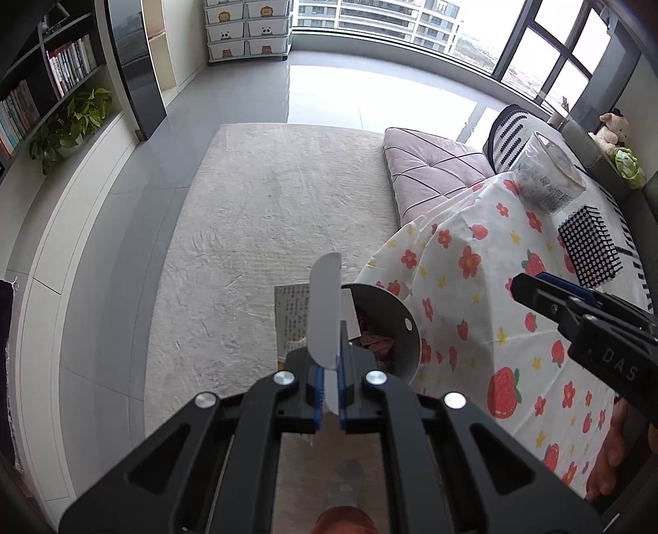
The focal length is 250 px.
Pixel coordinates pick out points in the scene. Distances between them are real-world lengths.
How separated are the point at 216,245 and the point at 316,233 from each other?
32.5 cm

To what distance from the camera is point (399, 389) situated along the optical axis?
0.233 feet

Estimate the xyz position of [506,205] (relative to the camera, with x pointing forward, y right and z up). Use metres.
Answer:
(0.425, 0.369, 0.130)

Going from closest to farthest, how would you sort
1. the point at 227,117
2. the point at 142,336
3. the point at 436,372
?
the point at 436,372, the point at 142,336, the point at 227,117

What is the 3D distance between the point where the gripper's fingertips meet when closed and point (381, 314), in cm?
39.3

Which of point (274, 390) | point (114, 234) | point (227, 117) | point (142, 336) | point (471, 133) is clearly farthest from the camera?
point (471, 133)

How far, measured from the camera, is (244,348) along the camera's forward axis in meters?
0.630

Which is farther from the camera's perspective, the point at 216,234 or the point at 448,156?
the point at 448,156

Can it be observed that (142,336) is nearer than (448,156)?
Yes

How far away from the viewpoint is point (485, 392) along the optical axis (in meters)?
0.286

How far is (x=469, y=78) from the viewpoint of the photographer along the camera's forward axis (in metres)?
1.769

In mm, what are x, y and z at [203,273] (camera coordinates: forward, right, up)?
(704, -388, -21)

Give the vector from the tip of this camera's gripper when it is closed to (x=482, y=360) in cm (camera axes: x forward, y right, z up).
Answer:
(18.0, 22.7, -10.5)

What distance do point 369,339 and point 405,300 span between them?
8.49 inches

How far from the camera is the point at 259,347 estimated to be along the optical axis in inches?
25.07

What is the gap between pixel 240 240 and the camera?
0.765 meters

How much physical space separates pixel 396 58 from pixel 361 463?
282.2 centimetres

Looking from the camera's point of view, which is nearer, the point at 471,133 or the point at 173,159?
the point at 173,159

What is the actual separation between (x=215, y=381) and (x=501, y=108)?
3.152m

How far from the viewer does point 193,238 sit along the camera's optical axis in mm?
747

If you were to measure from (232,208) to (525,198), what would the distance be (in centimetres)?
87.2

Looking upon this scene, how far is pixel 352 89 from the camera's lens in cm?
133.7

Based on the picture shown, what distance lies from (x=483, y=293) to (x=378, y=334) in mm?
269

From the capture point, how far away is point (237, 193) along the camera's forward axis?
0.842 m

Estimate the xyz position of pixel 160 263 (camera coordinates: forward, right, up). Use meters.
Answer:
(0.704, -0.566, 0.013)

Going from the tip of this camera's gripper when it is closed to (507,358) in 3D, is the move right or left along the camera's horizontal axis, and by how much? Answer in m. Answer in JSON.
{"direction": "right", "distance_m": 0.261}

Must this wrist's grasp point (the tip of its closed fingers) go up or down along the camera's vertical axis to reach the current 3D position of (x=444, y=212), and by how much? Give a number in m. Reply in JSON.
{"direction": "up", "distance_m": 0.155}
